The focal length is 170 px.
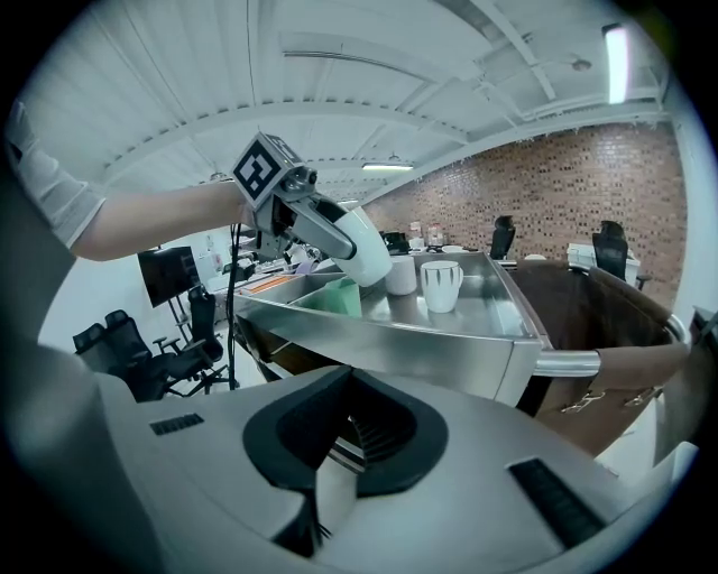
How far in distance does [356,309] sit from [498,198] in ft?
11.866

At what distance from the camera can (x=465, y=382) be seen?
13.6 cm

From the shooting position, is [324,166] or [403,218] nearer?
[324,166]

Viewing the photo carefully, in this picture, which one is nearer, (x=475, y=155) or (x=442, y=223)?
(x=475, y=155)

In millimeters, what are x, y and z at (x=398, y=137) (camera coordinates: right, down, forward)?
(780, -2669, 2444)

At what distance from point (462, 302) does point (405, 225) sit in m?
4.841

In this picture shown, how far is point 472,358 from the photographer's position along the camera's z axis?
0.416 ft

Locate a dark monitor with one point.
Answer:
(167, 276)

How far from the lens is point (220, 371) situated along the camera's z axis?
4.676 ft

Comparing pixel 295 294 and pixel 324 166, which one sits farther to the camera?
pixel 324 166

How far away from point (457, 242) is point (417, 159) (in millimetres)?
2167

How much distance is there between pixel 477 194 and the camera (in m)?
2.644

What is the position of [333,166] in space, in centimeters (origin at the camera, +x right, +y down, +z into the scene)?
(-47.0, -253.2, 318.3)

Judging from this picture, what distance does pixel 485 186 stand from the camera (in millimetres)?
2442

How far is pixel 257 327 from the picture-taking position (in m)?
0.623

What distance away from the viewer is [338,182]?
168.67 inches

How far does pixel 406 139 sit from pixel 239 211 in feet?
12.099

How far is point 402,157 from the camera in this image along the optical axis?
10.597 ft
